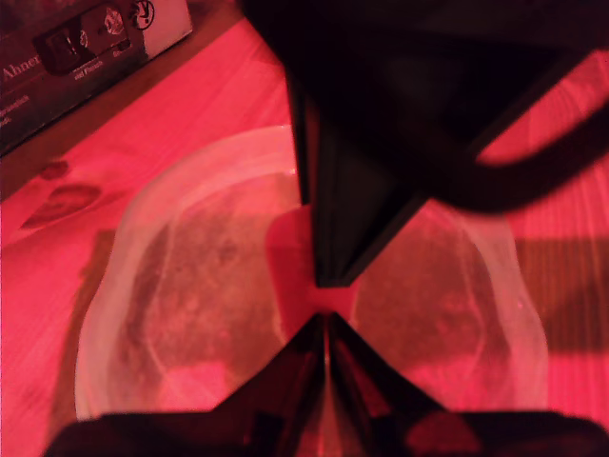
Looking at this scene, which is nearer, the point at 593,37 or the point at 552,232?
the point at 593,37

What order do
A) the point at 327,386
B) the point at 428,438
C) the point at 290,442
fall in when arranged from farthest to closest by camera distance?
the point at 327,386
the point at 290,442
the point at 428,438

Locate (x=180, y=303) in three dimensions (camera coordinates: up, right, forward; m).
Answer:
(-0.030, -0.060, 0.193)

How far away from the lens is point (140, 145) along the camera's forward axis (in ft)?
0.83

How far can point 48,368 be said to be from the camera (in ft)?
0.57

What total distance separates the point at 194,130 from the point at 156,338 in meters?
0.13

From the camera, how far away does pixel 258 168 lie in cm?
24.2

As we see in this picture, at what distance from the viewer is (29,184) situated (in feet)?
0.76

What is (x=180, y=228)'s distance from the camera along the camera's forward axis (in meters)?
0.22

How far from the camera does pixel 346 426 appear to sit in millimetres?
99

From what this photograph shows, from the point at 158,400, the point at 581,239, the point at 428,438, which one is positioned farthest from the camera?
the point at 581,239

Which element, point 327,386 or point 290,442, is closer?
point 290,442

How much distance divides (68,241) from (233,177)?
8.7 cm

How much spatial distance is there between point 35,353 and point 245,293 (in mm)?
88

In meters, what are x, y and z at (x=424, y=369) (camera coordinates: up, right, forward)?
(-0.055, 0.045, 0.177)

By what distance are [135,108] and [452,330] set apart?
22.7cm

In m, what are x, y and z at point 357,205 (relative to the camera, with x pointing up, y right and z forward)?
(0.008, 0.011, 0.111)

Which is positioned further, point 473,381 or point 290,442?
point 473,381

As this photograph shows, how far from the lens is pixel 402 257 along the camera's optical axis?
0.21 metres

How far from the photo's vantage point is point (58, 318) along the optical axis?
188 millimetres

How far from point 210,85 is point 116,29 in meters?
0.06

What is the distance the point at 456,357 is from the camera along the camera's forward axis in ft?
0.59

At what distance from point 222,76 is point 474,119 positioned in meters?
0.24
